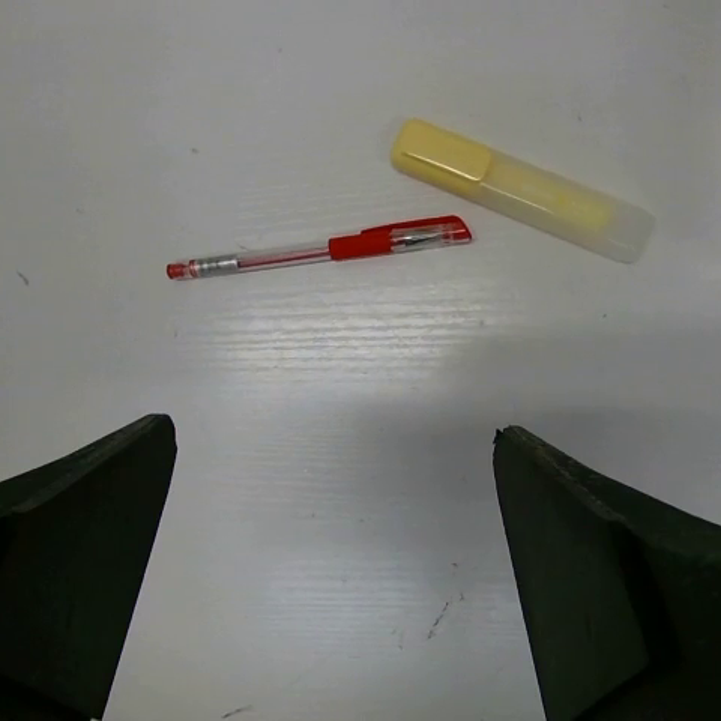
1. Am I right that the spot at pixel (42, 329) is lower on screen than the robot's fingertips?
Nope.
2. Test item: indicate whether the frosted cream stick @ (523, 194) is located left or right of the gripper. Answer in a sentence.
Measured against the claw, the frosted cream stick @ (523, 194) lies right.
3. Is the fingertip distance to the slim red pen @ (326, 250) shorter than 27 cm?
yep
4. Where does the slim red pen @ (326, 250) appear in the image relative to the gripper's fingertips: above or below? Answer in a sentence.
The slim red pen @ (326, 250) appears above the gripper's fingertips in the image.
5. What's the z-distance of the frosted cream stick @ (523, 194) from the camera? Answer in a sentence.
The depth of the frosted cream stick @ (523, 194) is 26.0 cm.
